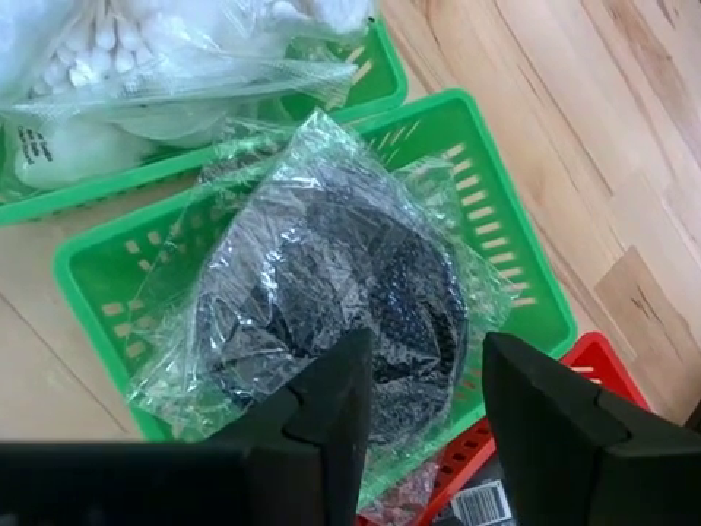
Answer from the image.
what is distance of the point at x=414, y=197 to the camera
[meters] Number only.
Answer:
0.163
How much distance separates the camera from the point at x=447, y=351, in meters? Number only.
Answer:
0.156
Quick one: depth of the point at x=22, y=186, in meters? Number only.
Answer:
0.154
